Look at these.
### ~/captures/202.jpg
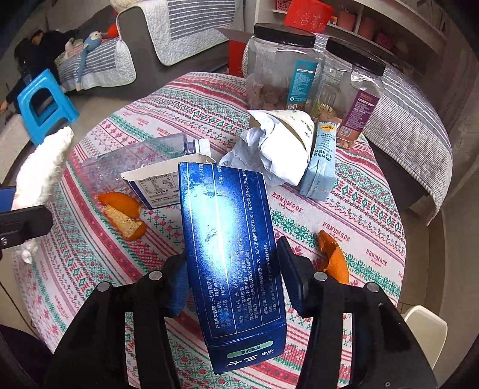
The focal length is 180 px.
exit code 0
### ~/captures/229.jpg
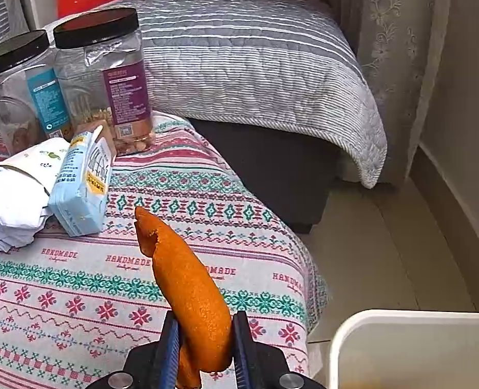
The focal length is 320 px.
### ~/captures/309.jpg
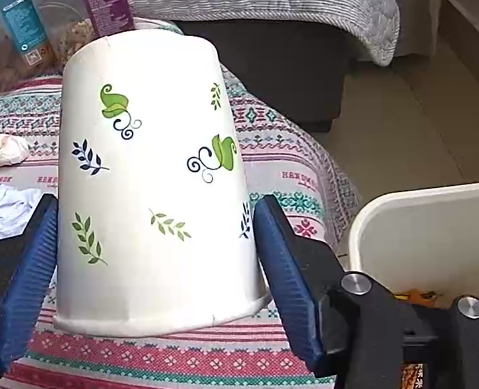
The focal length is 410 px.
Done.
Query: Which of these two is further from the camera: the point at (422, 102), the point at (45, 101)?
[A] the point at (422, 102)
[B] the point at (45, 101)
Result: [A]
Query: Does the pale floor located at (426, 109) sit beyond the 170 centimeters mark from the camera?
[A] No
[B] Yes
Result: [A]
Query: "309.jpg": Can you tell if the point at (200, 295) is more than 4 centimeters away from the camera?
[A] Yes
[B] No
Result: [A]
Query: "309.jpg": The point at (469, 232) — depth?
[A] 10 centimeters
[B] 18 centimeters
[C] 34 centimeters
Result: [C]
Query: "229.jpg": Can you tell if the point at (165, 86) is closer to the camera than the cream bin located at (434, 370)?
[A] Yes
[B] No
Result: [B]
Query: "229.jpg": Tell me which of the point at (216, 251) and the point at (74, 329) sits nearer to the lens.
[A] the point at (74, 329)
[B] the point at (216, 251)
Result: [A]
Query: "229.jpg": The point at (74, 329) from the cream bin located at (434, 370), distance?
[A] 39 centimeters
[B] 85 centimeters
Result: [A]
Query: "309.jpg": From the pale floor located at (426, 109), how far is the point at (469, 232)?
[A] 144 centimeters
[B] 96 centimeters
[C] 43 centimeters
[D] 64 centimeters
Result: [C]
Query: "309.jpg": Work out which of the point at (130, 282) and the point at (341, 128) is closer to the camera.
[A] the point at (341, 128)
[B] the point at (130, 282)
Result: [B]
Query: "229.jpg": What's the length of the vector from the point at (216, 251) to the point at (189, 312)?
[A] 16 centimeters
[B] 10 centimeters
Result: [A]
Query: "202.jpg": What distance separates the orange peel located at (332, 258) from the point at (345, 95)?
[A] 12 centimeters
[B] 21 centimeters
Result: [B]
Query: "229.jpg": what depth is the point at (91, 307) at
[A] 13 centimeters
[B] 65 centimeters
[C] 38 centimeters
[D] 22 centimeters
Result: [D]
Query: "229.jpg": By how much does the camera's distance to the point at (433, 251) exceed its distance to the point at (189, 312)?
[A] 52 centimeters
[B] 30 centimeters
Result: [A]
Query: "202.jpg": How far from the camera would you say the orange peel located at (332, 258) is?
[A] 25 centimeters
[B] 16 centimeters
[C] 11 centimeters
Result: [B]
